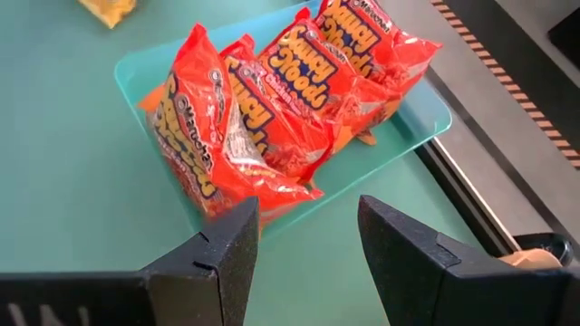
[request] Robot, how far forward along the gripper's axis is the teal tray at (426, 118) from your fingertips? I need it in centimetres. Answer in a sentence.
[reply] The axial distance from the jaws to the teal tray at (426, 118) is 20.7 centimetres.
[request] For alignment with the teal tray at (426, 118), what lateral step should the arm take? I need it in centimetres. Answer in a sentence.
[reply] Measured sideways from the fingers, the position of the teal tray at (426, 118) is 13.3 centimetres to the right.
